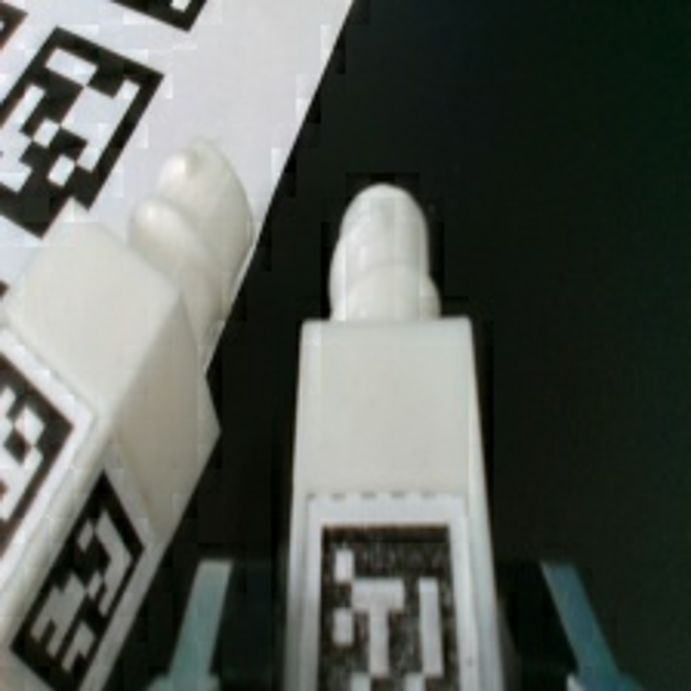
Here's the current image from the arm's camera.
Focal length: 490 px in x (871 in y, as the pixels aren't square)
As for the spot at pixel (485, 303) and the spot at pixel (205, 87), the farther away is the spot at pixel (205, 87).
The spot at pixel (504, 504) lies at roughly 107 millimetres from the camera.
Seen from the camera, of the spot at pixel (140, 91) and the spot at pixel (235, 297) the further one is the spot at pixel (140, 91).
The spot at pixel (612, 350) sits 120 millimetres from the camera.
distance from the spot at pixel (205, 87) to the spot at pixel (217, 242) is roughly 62 millimetres
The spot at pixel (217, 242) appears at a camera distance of 111 millimetres.
